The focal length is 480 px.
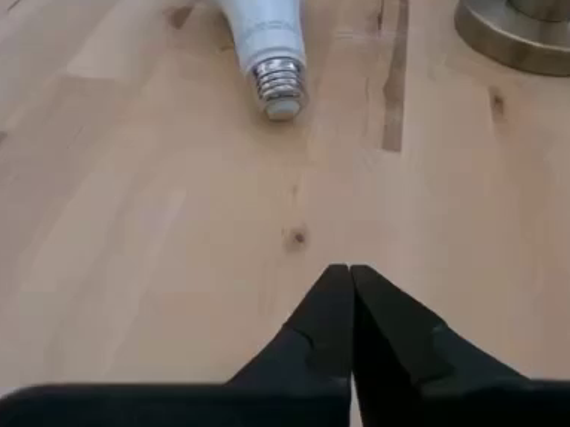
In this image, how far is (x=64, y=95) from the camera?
0.803ft

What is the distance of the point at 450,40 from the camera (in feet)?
0.964

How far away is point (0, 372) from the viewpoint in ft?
0.524

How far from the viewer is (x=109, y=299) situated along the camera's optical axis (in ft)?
0.581

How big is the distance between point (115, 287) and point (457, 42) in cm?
24.4

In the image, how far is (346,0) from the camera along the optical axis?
317 millimetres

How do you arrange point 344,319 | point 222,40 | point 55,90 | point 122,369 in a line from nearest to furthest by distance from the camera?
1. point 344,319
2. point 122,369
3. point 55,90
4. point 222,40

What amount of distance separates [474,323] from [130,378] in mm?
123

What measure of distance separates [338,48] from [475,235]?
0.468ft

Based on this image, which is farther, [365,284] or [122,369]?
[122,369]

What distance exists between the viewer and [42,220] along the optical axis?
197 mm

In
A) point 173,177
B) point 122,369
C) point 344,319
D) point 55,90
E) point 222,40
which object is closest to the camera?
point 344,319

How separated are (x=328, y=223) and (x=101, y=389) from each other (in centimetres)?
16.9

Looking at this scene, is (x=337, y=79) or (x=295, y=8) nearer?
(x=295, y=8)

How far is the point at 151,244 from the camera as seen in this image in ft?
0.632

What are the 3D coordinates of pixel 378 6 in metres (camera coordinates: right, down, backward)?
(0.062, -0.137, -0.313)

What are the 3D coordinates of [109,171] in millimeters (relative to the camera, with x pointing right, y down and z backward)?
(-77, -18, -215)

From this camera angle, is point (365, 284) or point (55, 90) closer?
point (365, 284)

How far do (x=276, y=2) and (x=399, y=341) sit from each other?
19.6 cm

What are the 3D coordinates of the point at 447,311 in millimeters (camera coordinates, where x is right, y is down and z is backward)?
(61, 37, -179)

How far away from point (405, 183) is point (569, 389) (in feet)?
0.620

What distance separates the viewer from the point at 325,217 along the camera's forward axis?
0.204m

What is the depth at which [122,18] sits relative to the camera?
0.952 ft
